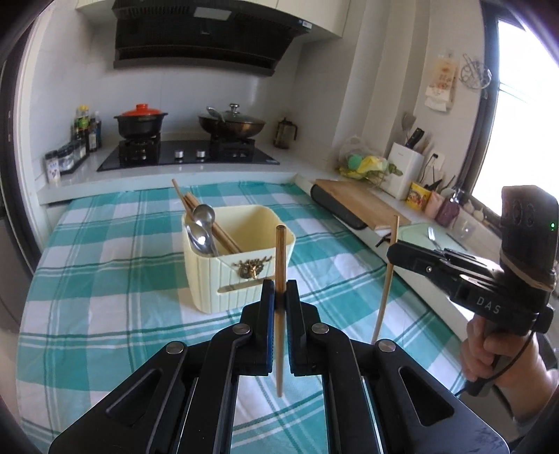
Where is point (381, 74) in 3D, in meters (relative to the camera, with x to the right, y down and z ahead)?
(0.528, -0.799, 0.786)

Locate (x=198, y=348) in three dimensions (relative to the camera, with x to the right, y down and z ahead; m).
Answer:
(-0.030, 0.045, 0.070)

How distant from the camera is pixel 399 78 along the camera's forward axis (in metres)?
0.715

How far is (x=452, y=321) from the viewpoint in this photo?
342mm

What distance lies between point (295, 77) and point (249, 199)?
38.80 inches

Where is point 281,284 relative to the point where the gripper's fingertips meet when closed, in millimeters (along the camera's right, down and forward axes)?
(2, -7, -19)

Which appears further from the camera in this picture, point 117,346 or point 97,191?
point 97,191

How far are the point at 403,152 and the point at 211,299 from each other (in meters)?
0.969

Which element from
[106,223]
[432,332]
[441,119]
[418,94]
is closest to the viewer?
[432,332]

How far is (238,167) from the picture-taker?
0.777 m

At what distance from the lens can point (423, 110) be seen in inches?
30.78

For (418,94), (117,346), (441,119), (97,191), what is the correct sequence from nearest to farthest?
(117,346) < (97,191) < (441,119) < (418,94)

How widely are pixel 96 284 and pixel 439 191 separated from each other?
4.024 feet

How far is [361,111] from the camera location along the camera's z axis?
0.912 m

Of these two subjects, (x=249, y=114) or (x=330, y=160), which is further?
(x=249, y=114)

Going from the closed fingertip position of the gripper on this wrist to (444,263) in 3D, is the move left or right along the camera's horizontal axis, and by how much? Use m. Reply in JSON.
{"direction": "right", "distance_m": 0.126}

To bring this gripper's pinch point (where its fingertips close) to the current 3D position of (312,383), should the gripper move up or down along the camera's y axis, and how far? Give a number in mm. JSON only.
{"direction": "down", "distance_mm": 186}

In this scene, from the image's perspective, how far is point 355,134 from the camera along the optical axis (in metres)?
0.964

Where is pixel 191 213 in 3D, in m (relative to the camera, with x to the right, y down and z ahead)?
(-0.138, -0.029, 0.325)

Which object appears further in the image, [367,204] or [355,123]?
[355,123]

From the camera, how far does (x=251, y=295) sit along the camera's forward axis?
13.48 inches

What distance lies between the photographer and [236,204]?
2.138ft

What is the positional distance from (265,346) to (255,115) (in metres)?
1.334

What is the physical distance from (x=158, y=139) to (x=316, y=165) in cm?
77.2

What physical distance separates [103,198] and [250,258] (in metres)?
0.578

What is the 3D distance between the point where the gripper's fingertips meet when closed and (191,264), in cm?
18.9

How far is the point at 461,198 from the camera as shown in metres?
0.699
